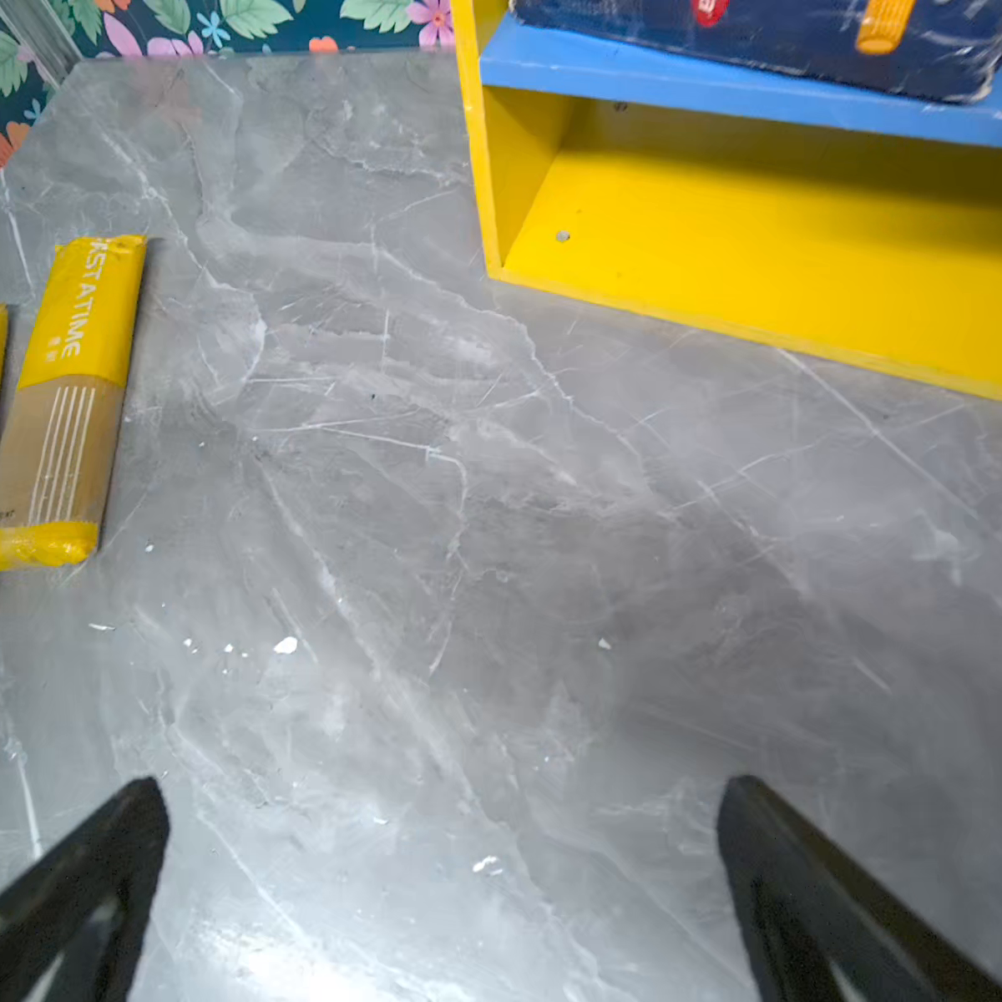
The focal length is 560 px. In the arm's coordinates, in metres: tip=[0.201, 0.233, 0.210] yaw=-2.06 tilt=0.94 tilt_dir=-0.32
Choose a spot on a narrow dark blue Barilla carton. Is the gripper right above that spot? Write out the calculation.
Narrow dark blue Barilla carton: at (928, 50)
Where the gripper would land: (524, 784)
Offset right in the image ≈ 0.165 m
Offset up in the image ≈ 0.212 m
Image right, in the arm's axes = (cos(yaw), sin(yaw)) = (cos(-2.06), sin(-2.06)) = (-0.470, -0.883)
Image up, in the arm's axes = (-sin(yaw), cos(yaw)) = (0.883, -0.470)
Move = offset right × image right + offset up × image up = 0.165 × (-0.470, -0.883) + 0.212 × (0.883, -0.470) = (0.110, -0.245) m
New position = tip + move = (0.201, 0.233) + (0.110, -0.245) = (0.311, -0.012) m
Length of the move = √(0.110² + (-0.245)²) = 0.269 m
Lined up (within 0.02 m)? 0.269 ≥ 0.02, so no
